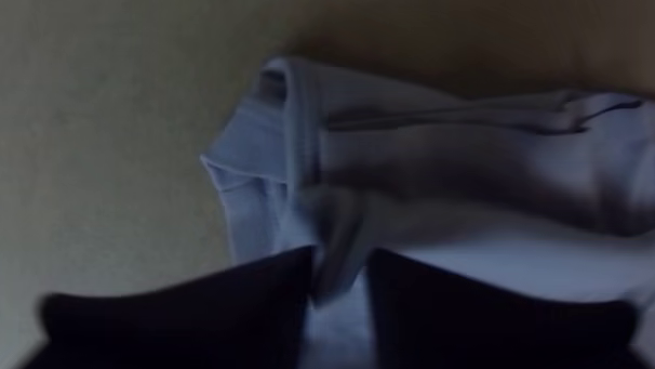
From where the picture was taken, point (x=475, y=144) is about 0.136 m away.
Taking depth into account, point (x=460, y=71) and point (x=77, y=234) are 0.195 m apart.
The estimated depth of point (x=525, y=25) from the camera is 0.159 m.
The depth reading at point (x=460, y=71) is 0.157 m.
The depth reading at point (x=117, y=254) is 0.150 m.
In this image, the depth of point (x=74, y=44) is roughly 0.144 m.
